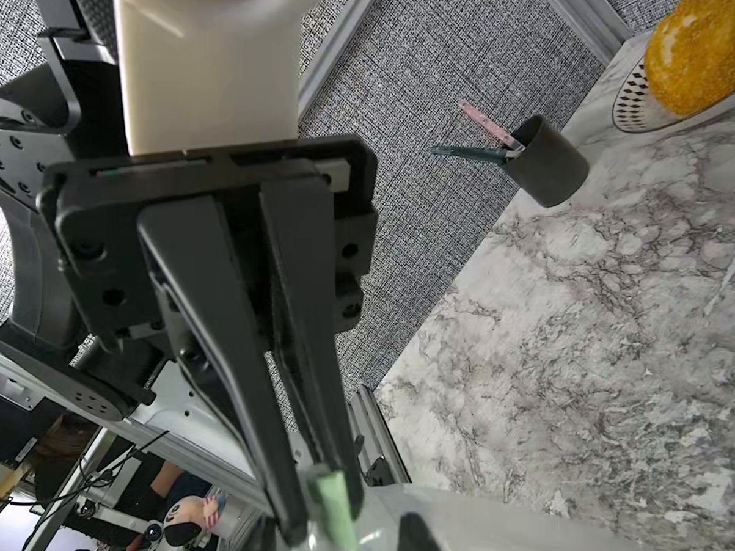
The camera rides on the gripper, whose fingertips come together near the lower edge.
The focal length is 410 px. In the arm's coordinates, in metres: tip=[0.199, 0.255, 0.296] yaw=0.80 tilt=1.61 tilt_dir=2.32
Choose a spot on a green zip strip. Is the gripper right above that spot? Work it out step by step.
Green zip strip: at (332, 499)
Going straight down, the gripper lands at: (342, 543)
Error right in the picture ≈ 0.008 m (as if seen from straight overhead; perspective puts the point's pixel left of the landing spot)
Error up in the picture ≈ 0.001 m
Picture right, in the arm's axes = (cos(yaw), sin(yaw)) = (cos(0.80), sin(0.80)) = (0.697, 0.717)
Picture up, in the arm's axes = (-sin(yaw), cos(yaw)) = (-0.717, 0.697)
Move = error right × picture right + error up × picture up = 0.008 × (0.697, 0.717) + 0.001 × (-0.717, 0.697) = (0.005, 0.006) m
New position = tip + move = (0.199, 0.255) + (0.005, 0.006) = (0.204, 0.261) m
Length of the move = √(0.005² + 0.006²) = 0.008 m
Lined up (within 0.02 m)? 0.008 < 0.02, so yes
